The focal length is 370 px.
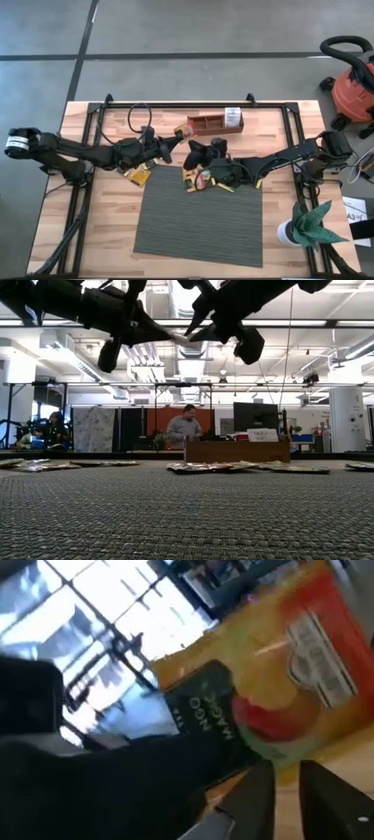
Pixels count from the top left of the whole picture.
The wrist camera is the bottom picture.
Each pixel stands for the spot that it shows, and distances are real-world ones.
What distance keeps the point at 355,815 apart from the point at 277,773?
0.175 ft

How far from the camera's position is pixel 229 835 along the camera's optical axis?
62 millimetres

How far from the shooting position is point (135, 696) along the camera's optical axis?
4131mm

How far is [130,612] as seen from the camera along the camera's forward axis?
4178mm

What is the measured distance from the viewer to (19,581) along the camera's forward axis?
3.971 m

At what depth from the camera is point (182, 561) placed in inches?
145.30

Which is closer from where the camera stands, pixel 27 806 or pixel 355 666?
pixel 355 666

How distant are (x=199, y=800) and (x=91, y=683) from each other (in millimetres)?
4008

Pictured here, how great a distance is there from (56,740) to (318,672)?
0.360ft

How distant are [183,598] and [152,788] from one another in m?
4.063

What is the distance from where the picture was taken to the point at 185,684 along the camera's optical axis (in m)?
0.140

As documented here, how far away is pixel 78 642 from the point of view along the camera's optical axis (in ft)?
13.556

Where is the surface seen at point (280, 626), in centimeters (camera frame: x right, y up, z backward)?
(3.1, 2.4, -12.2)

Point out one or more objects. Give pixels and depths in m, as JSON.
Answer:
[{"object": "orange tea sachet", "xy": [288, 672], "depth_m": 0.119}]

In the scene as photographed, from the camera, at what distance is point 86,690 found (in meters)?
3.987

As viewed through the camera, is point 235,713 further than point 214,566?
No

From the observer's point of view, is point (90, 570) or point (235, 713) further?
point (90, 570)

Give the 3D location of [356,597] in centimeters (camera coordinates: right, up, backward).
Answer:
(130.8, 80.7, -275.1)
